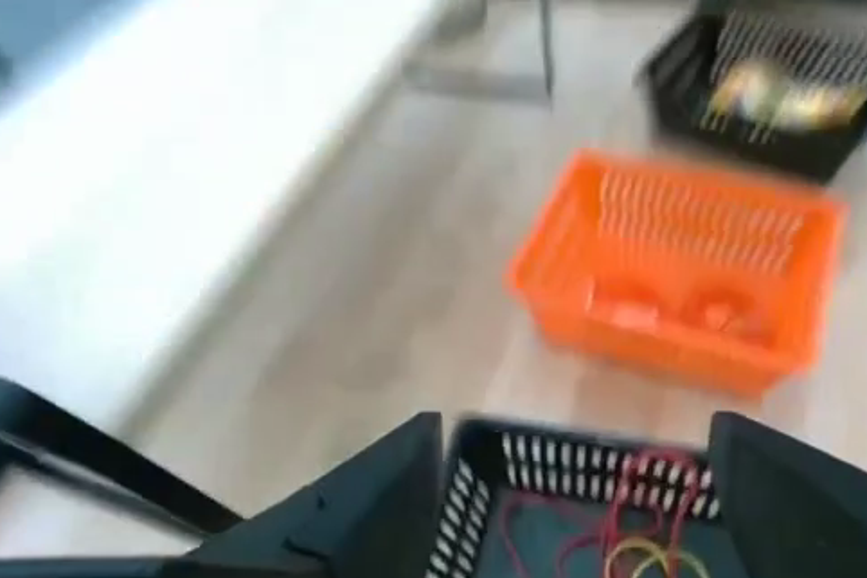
Which way must you shift to be aligned with the orange tray at (x=670, y=272): left or right?
=> Right, that's it.
Determine the axial distance between the fingertips and the orange tray at (x=670, y=272). Answer in m.
=> 0.260 m.
